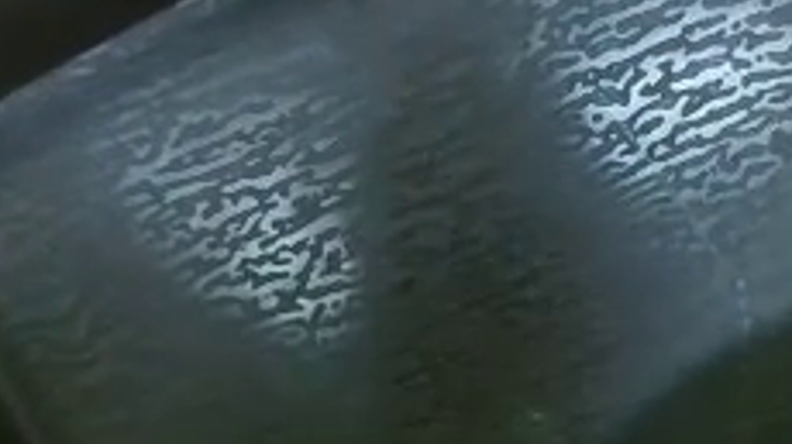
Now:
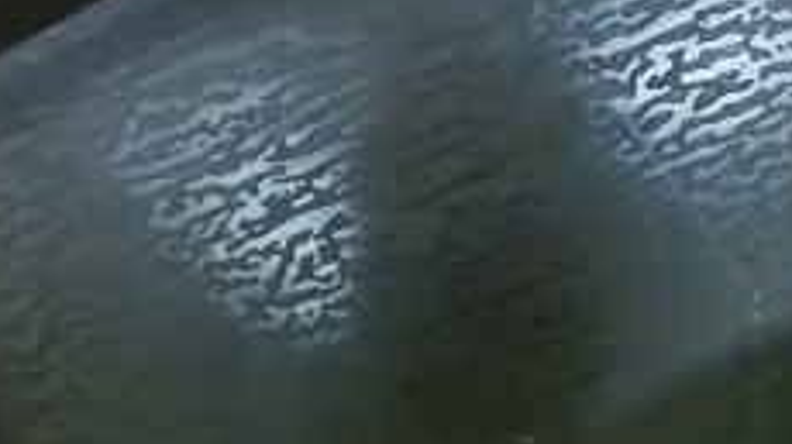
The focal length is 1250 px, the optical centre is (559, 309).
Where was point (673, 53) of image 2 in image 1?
[663, 64]
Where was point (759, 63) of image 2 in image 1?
[740, 72]
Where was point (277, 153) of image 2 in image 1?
[306, 158]
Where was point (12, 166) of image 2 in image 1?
[61, 172]
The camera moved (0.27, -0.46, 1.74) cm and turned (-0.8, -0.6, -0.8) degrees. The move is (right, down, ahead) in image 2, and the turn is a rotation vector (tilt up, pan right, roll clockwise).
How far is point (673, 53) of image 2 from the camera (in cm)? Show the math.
Same point in image 1: (663, 64)
Lens distortion: small
With the camera's turn undone = (663, 64) rotated by (0.8, 0.6, 0.8) degrees = (680, 47)
Shift in x = 680 - 673 = 7 px, too small to triangulate
Estimated depth ~ 16.8 cm
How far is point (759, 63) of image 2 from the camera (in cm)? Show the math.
Same point in image 1: (740, 72)
Lens distortion: small
With the camera's turn undone = (740, 72) rotated by (0.8, 0.6, 0.8) degrees = (757, 56)
Shift in y = 56 - 63 = -7 px, too small to triangulate
Estimated depth ~ 16.9 cm
